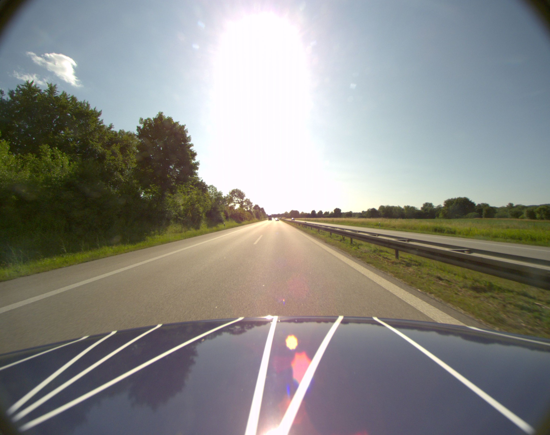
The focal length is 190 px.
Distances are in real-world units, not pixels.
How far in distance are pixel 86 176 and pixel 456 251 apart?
22.4 meters

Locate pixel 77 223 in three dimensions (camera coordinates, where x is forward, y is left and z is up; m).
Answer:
(11.61, 11.93, -0.22)

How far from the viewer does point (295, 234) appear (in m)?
18.2

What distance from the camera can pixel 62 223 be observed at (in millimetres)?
11098

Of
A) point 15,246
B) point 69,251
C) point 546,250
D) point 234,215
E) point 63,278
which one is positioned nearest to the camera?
point 63,278

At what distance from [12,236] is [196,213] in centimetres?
1966

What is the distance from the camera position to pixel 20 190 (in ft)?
30.4

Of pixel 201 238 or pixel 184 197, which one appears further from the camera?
pixel 184 197

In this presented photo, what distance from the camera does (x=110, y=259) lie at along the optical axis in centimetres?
880

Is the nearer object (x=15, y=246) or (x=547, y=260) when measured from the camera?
(x=547, y=260)

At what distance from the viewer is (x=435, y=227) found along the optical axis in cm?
2420

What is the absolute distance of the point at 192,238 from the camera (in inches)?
685

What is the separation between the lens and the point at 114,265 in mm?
7521

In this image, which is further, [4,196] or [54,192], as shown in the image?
[54,192]

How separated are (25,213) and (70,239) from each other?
2183mm

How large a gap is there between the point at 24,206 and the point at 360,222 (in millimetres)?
48692

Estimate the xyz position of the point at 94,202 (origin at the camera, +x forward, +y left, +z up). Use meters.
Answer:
(13.03, 12.28, 1.14)

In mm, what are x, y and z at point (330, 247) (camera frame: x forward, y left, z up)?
(10271, -2894, -1502)

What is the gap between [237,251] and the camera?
9.84m

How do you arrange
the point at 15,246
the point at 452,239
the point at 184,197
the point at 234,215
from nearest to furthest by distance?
the point at 15,246 < the point at 452,239 < the point at 184,197 < the point at 234,215

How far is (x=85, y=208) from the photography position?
1298cm

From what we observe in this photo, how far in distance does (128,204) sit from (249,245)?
12229 mm

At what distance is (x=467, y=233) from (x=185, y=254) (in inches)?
1068
